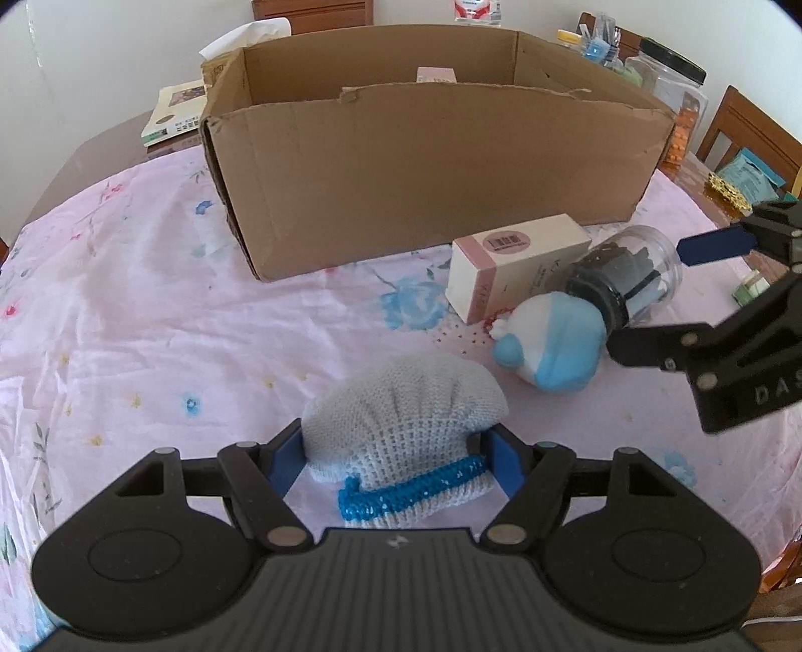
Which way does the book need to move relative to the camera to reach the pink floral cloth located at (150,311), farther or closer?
closer
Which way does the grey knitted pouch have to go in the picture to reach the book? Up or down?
up
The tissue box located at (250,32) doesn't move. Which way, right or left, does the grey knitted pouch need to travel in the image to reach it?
left
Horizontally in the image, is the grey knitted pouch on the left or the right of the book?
right
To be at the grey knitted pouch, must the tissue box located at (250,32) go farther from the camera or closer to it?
closer
